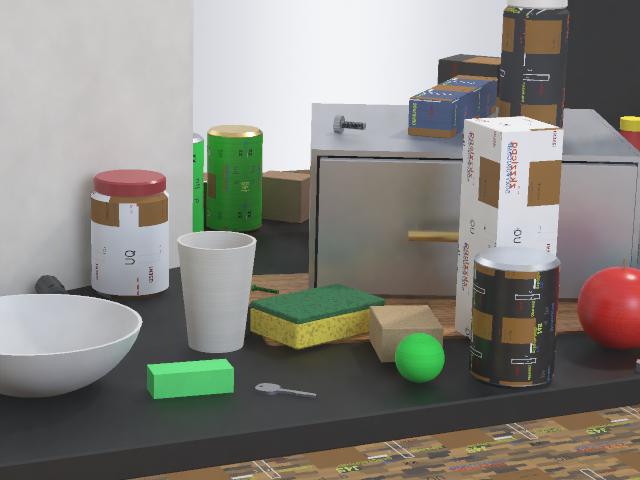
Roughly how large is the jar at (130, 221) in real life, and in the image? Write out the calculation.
True size ~ 13.4 cm
Opposite edges: (130, 169), (130, 299)
Size in the image = 299 - 169 = 130 px
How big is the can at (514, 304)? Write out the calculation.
True size ~ 12.4 cm
Opposite edges: (509, 388), (518, 247)
Size in the image = sqrt((518 - 509)**2 + (388 - 247)**2) = 141 px
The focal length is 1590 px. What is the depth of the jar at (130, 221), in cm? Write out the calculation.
Depth = focal length * true size / size in the image = 1590 * 13.4 / 130 = 163.9 cm
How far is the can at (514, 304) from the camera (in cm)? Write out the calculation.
Depth = focal length * true size / size in the image = 1590 * 12.4 / 141 = 139.8 cm
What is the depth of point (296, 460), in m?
3.454
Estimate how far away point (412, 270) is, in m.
1.608
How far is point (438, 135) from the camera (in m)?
1.671
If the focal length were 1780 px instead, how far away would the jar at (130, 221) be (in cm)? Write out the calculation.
Depth = focal length * true size / size in the image = 1780 * 13.4 / 130 = 183.5 cm
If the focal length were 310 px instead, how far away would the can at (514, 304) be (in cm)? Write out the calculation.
Depth = focal length * true size / size in the image = 310 * 12.4 / 141 = 27.3 cm
